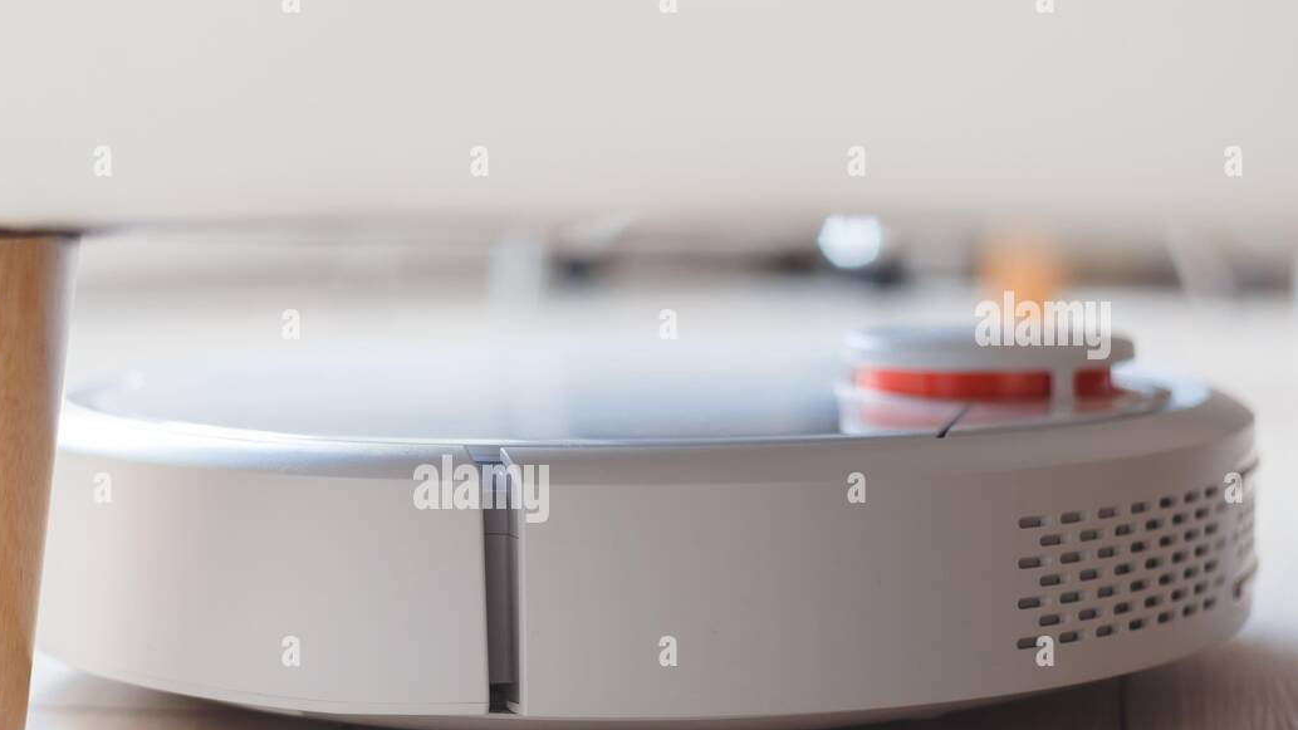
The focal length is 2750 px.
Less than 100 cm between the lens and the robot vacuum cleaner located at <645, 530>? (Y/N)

Y

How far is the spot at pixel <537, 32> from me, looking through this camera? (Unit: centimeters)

The depth is 62.1 cm.

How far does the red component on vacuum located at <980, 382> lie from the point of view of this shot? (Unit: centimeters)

85.5 cm from the camera.

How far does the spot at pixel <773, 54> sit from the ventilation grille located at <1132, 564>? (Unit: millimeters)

The distance is about 235 mm.

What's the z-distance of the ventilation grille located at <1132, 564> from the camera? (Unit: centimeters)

78.0 cm or so.

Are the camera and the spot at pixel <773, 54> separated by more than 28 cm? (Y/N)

Y

